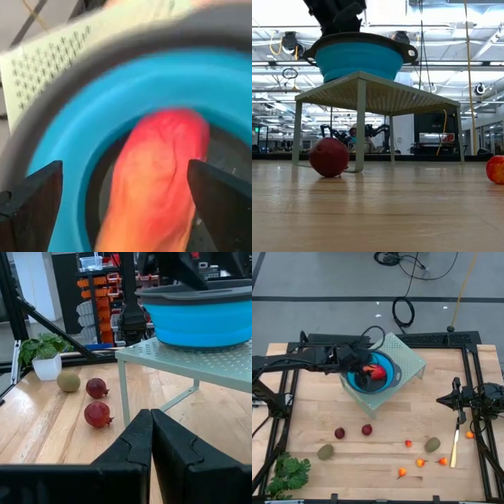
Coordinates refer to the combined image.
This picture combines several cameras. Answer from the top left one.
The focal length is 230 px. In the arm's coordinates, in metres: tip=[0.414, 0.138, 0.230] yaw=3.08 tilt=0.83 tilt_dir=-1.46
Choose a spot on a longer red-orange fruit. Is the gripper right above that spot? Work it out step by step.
Longer red-orange fruit: at (157, 182)
Where the gripper would land: (129, 180)
Offset right in the image ≈ 0.015 m
Offset up in the image ≈ -0.002 m
Image right, in the arm's axes = (cos(yaw), sin(yaw)) = (cos(3.08), sin(3.08)) = (-0.998, 0.062)
Image up, in the arm's axes = (-sin(yaw), cos(yaw)) = (-0.062, -0.998)
Move = offset right · image right + offset up · image up = 0.015 · (-0.998, 0.062) + (-0.002) · (-0.062, -0.998) = (-0.015, 0.003) m
Goal = tip + move = (0.414, 0.138) + (-0.015, 0.003) = (0.399, 0.141) m
Length of the move = √((-0.015)² + 0.003²) = 0.015 m
Lined up (within 0.02 m)? 0.015 < 0.02, so yes
